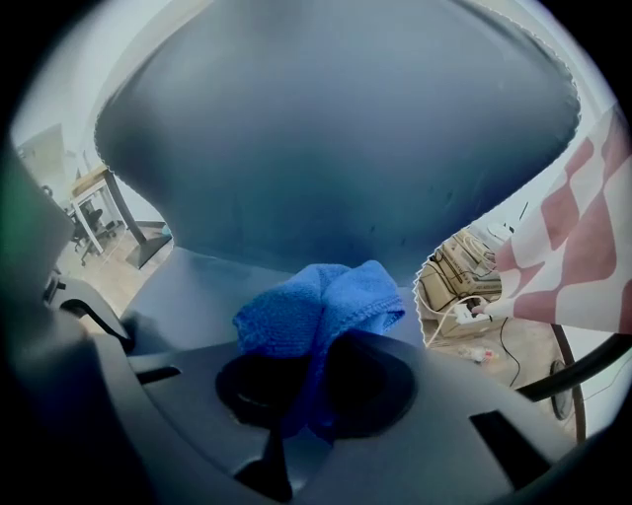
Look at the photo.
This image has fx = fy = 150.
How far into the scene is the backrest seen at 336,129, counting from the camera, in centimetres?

About 8.0cm.

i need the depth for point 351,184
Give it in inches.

About 4.0in.

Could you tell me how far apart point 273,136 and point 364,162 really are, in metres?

About 0.068m.

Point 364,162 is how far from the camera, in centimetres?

About 8.9cm.

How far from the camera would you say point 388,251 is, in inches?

About 5.1in.

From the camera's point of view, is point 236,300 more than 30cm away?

No.

